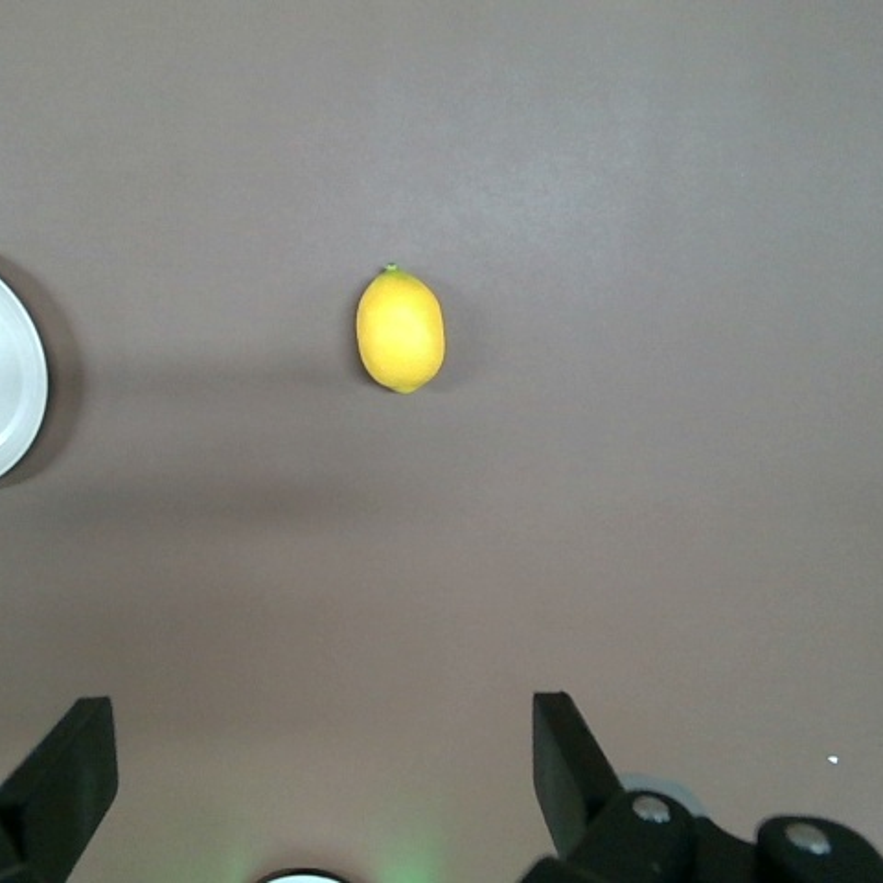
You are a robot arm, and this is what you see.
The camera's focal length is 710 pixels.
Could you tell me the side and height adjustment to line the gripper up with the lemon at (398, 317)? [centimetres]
Right by 3.2 cm, up by 10.9 cm
